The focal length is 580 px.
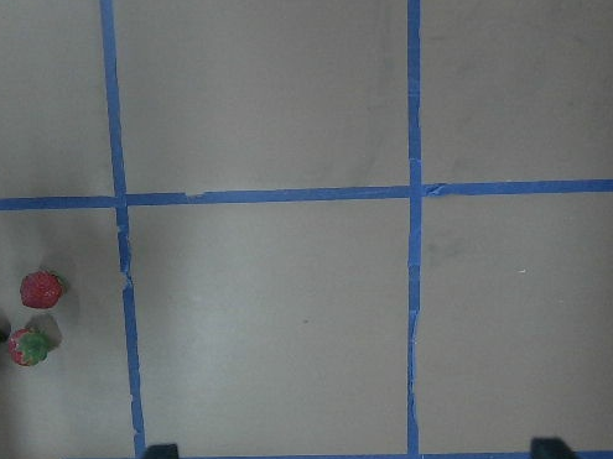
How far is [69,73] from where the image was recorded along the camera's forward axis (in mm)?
469

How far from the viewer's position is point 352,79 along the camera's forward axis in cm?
46.2

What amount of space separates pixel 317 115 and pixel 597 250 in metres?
0.26

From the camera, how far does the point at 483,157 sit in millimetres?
466

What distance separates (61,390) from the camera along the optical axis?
0.50 meters

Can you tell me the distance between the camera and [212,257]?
1.584 feet

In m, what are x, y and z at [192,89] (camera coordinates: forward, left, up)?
(0.467, 0.092, 0.113)

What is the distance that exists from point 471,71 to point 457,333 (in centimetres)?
21.5

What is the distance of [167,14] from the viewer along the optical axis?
1.511ft

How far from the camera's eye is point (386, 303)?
19.02 inches

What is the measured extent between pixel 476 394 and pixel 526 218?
15.6cm

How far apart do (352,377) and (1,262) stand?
1.035 ft

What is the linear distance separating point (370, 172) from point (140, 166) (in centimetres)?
18.9

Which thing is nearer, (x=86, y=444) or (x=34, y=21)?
(x=34, y=21)

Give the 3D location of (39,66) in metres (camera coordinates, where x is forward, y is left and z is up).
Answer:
(0.469, 0.216, 0.132)

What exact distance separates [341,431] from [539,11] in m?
0.38

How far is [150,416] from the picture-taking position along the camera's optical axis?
500 mm

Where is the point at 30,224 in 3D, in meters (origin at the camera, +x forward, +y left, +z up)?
(0.484, 0.233, 0.004)

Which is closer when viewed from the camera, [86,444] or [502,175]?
[502,175]

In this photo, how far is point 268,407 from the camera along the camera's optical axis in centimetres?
49.7
